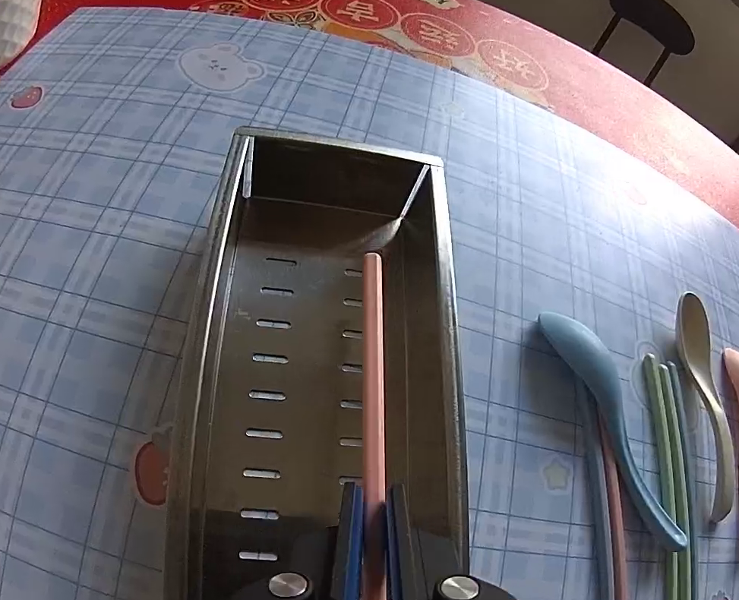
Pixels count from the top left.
distance from the surface at (592, 220) to the surface at (90, 186) is roughly 30.8 centimetres
Out of the surface at (592, 220) and the surface at (76, 193), the one further from the camera is the surface at (592, 220).
The surface at (23, 590) lies at roughly 11.7 centimetres from the camera.
From where the picture was taken, the surface at (451, 121) is about 30.2 centimetres away.
The surface at (494, 456) sits 19.3 centimetres from the camera.
Straight-line distance, the surface at (494, 456) to the surface at (23, 590): 20.9 centimetres.
